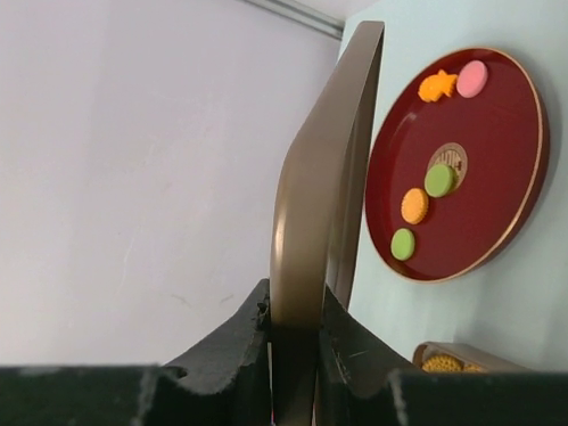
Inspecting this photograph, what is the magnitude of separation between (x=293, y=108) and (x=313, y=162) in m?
0.879

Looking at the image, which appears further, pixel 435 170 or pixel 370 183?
pixel 370 183

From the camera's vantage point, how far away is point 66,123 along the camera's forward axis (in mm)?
786

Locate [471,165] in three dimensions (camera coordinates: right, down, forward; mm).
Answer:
(228, -57, 534)

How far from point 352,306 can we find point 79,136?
1.830 feet

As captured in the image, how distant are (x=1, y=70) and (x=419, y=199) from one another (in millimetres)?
692

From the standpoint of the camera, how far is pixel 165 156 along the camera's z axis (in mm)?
856

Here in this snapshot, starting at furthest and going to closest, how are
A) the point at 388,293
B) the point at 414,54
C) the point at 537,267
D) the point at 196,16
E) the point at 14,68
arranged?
the point at 196,16, the point at 14,68, the point at 414,54, the point at 388,293, the point at 537,267

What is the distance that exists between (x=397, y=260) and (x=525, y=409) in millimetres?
605

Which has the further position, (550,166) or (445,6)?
(445,6)

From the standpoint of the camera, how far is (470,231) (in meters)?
0.514

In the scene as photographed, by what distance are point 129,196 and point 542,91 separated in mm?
680

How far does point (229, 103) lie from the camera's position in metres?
0.893

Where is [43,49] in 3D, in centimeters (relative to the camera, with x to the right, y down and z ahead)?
(-40.1, -27.3, 76.3)

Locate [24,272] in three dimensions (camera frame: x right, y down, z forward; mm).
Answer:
(-454, 105, 782)

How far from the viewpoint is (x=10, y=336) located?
783 mm

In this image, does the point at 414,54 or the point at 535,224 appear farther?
the point at 414,54

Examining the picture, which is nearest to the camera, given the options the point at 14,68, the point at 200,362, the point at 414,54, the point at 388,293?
the point at 200,362

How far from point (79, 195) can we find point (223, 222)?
271 millimetres

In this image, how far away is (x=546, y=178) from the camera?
443 millimetres

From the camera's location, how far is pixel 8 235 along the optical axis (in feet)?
2.518

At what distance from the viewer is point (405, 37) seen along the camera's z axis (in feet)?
2.354

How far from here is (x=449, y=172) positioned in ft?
1.828
